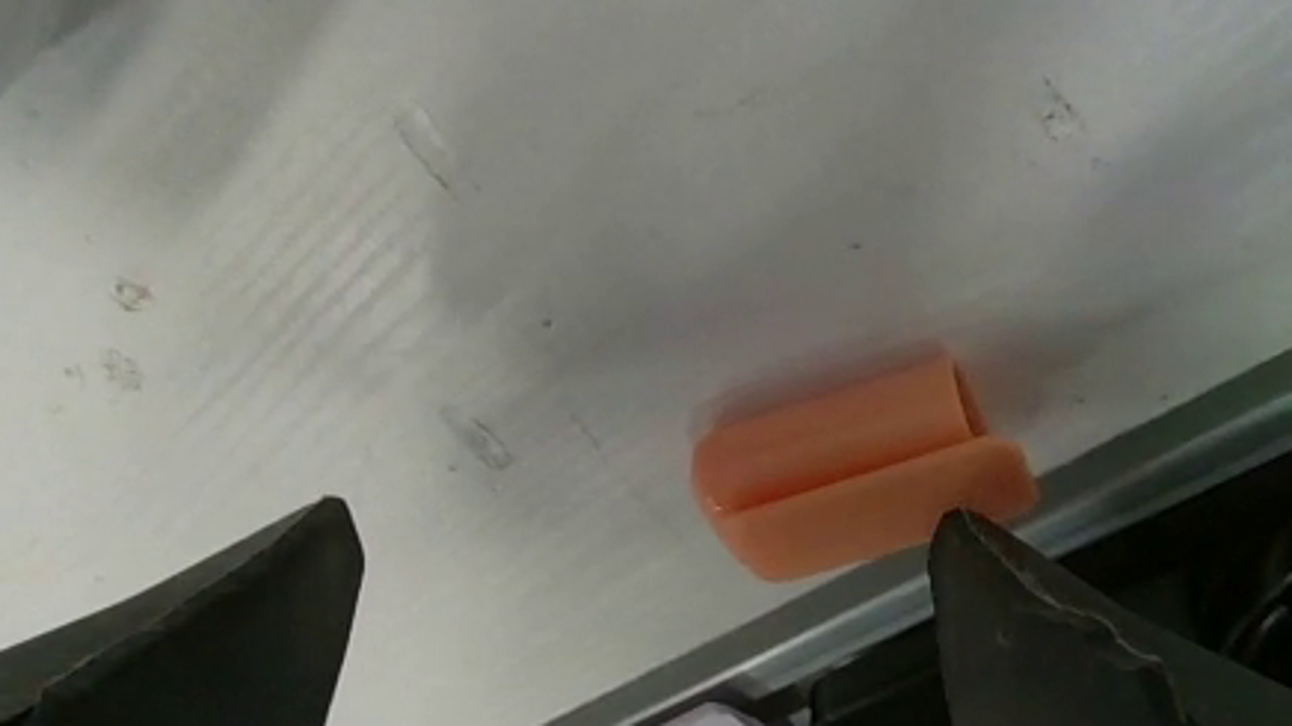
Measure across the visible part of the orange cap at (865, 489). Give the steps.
Physical size ≈ 2.4 cm
Endpoints: (834, 383), (885, 554)
Size in the image = √((885 - 834)² + (554 - 383)²) = 178 px
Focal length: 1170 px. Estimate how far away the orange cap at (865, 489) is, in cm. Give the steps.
Distance from the camera = focal length × physical size / size in the image = 1170 × 2.4 / 178 = 15.8 cm
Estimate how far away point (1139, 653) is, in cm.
9.9
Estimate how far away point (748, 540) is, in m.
0.160
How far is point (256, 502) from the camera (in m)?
0.186
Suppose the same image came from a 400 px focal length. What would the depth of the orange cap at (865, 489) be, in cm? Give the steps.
Distance from the camera = focal length × physical size / size in the image = 400 × 2.4 / 178 = 5.4 cm
